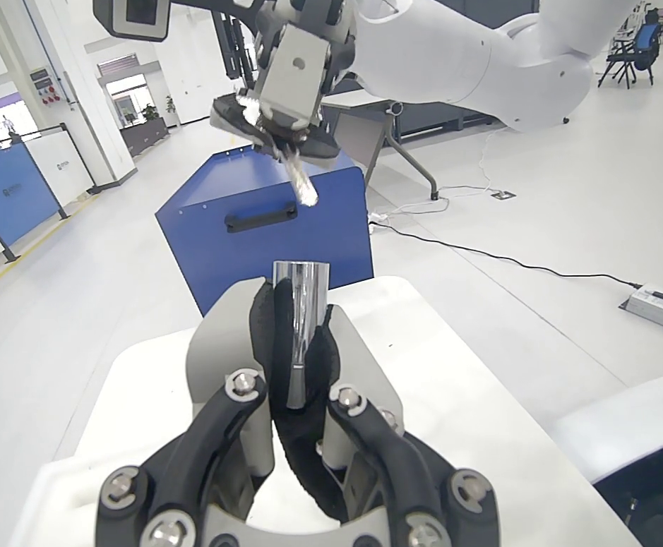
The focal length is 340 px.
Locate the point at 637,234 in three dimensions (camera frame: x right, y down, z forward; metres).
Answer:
(1.553, -0.199, 1.798)

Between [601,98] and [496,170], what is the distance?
2917 mm

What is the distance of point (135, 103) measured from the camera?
6027mm

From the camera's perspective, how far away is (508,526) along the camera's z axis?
0.946 ft

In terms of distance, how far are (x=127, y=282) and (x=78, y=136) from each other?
162.47 inches

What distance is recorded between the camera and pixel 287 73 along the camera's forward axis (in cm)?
14.2

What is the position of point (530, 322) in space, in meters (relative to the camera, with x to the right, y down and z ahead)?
(0.793, 0.195, 1.387)

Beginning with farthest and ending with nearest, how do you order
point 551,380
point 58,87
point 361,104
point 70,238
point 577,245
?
point 58,87, point 70,238, point 361,104, point 577,245, point 551,380

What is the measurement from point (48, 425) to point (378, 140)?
8.006ft

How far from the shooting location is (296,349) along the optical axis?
0.365ft

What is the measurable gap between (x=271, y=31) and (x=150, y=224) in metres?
3.83

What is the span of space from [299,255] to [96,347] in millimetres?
1648

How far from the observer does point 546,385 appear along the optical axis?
1.11 metres

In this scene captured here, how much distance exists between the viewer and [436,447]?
14.53 inches

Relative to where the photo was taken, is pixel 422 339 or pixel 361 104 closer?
pixel 422 339

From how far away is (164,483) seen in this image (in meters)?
0.06

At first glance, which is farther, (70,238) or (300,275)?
(70,238)

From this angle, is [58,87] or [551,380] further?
[58,87]

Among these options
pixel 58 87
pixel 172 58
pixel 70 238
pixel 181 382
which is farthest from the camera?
pixel 172 58

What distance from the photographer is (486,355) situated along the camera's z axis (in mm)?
1276

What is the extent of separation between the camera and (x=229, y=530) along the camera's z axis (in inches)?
2.16

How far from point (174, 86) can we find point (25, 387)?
6.04 metres

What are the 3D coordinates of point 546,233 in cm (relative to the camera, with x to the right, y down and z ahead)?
(118.1, -21.8, 196.5)
